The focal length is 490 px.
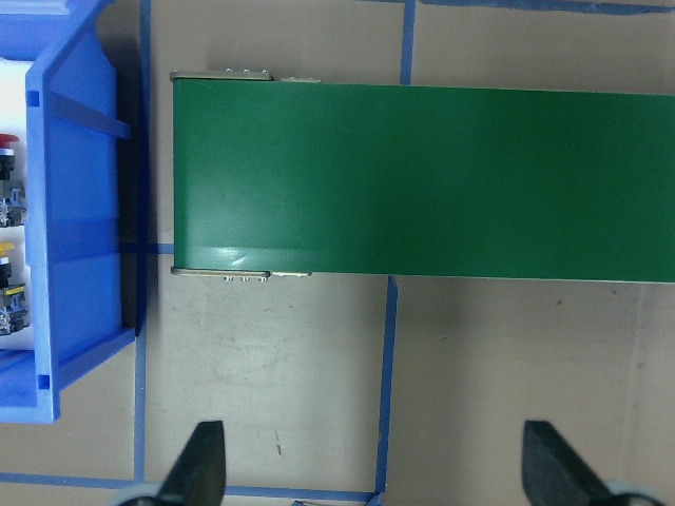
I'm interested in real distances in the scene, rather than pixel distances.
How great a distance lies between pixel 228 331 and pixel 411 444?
0.211 metres

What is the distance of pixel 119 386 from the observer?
47.6cm

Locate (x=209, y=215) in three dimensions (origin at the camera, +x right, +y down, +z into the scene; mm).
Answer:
(-105, -32, 393)

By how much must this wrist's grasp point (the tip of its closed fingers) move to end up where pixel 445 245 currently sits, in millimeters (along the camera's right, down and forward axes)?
(73, -65, 235)

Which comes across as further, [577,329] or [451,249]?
[577,329]

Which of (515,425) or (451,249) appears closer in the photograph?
(451,249)

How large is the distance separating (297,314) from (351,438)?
0.439 ft

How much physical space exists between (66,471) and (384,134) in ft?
1.468

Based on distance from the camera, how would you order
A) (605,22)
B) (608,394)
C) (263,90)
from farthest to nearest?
(608,394), (605,22), (263,90)

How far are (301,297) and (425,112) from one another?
203mm

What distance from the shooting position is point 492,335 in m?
0.472

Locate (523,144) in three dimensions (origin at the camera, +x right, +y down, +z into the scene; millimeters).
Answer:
(146, -88, 390)

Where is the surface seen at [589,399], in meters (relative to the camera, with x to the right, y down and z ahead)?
(0.243, 0.141, 0.478)

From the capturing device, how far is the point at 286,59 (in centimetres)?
44.9

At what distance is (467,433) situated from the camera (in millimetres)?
481

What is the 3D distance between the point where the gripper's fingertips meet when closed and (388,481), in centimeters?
36.7

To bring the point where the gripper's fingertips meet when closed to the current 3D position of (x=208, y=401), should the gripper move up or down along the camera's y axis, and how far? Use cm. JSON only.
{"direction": "down", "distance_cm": 8.5}

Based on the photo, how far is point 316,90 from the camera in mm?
385

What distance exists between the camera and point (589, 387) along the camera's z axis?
0.477 meters

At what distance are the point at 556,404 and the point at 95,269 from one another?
0.444 meters

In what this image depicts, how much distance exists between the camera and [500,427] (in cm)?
48.0

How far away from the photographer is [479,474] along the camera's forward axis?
0.484 metres

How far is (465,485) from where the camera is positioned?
0.485m

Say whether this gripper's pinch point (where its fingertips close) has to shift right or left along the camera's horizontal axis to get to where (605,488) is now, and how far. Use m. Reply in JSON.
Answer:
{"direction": "right", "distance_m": 0.049}

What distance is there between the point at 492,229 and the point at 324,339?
189 mm

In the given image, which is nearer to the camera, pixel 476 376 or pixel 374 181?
pixel 374 181

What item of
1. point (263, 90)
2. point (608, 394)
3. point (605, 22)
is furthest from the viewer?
point (608, 394)
